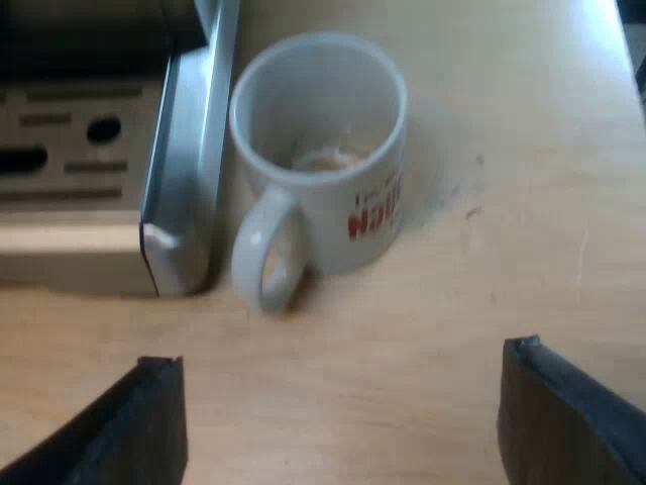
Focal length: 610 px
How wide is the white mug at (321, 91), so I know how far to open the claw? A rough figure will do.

7cm.

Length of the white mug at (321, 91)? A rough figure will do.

13cm.

